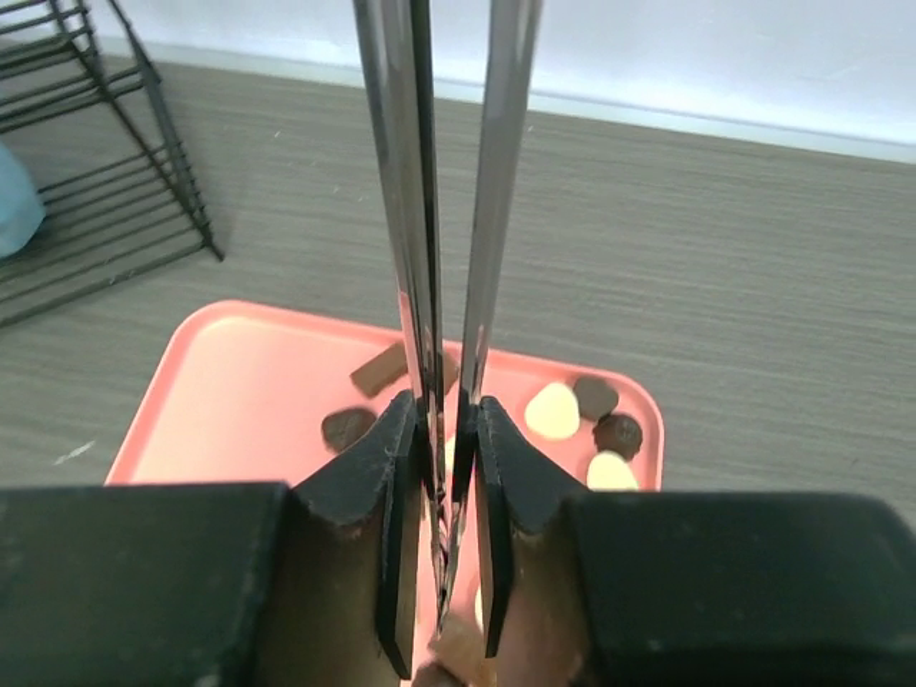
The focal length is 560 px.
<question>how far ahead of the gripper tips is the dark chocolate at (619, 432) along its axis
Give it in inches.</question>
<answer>Still 3.3 inches.</answer>
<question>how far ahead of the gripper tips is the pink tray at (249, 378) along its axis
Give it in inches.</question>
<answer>Still 4.9 inches.</answer>
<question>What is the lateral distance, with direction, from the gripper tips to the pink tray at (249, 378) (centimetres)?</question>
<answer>12.9 centimetres to the left to line up with the pink tray at (249, 378).</answer>
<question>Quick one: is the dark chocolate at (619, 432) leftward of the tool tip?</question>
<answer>no</answer>
